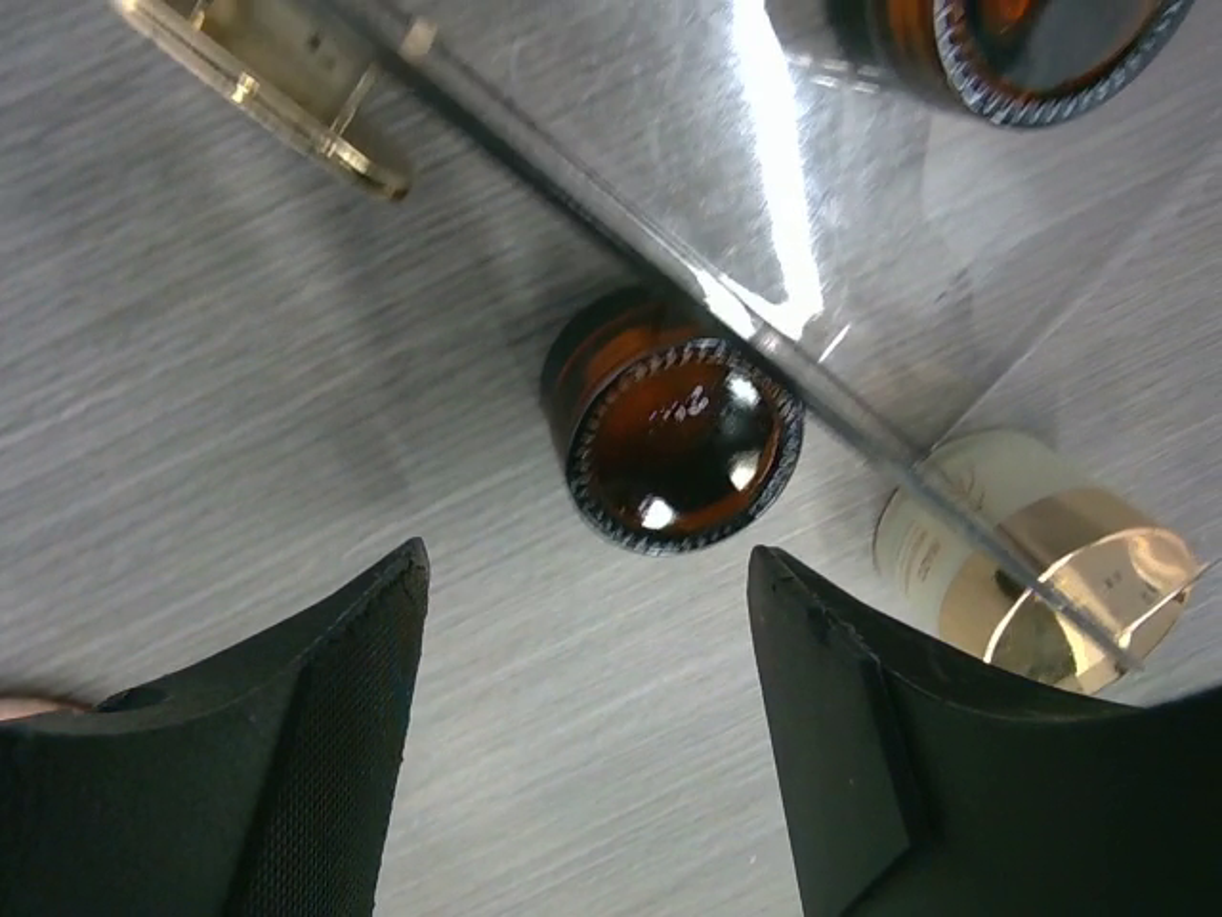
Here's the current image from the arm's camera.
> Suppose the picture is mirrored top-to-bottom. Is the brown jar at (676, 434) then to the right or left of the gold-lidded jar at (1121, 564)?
Left.
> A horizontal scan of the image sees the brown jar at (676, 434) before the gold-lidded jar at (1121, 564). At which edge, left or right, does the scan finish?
Right.
